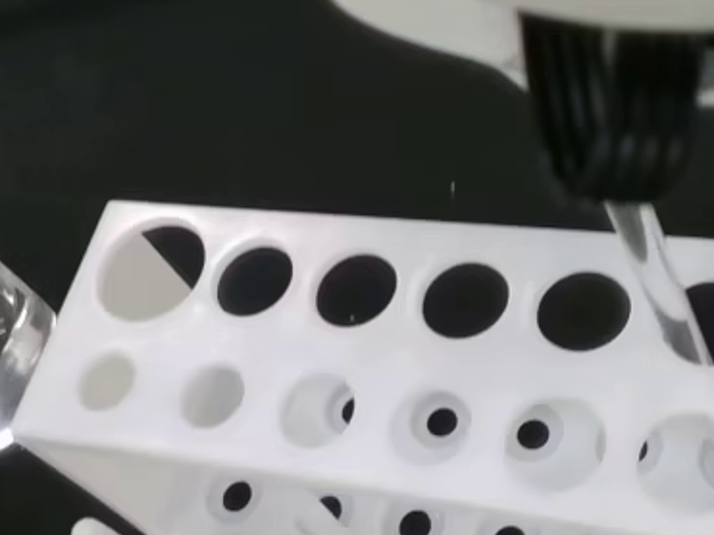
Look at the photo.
Measure how far the rack at (x=145, y=439) and the point at (x=360, y=231) are from each other. Roughly is fine.
From the rack at (x=145, y=439) to the point at (x=360, y=231) it is 74 mm.
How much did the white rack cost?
The photo can't show its price.
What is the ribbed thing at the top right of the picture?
A black gripper finger or jaw
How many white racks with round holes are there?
There is one white rack with round holes.
